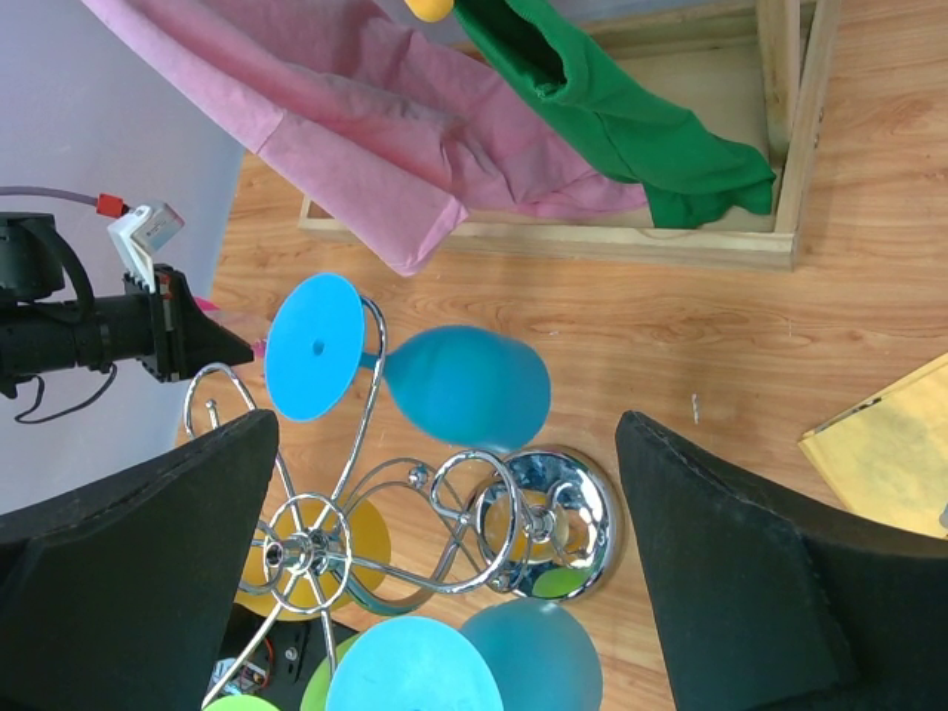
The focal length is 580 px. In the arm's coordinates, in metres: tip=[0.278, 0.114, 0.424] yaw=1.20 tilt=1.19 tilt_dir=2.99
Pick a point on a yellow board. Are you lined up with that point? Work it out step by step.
Yellow board: at (880, 455)
Where the gripper would land if it went straight down: (695, 485)
Error right in the image: about 0.136 m
Error up in the image: about 0.017 m
Image right, in the arm's axes = (cos(yaw), sin(yaw)) = (cos(1.20), sin(1.20)) = (0.362, 0.932)
Image up, in the arm's axes = (-sin(yaw), cos(yaw)) = (-0.932, 0.362)
Move = error right * image right + error up * image up = 0.136 * (0.362, 0.932) + 0.017 * (-0.932, 0.362) = (0.033, 0.133) m
Target = tip + move = (0.278, 0.114) + (0.033, 0.133) = (0.311, 0.247) m
Length of the move = sqrt(0.033^2 + 0.133^2) = 0.137 m
Lined up (within 0.02 m)? 0.137 >= 0.02, so no
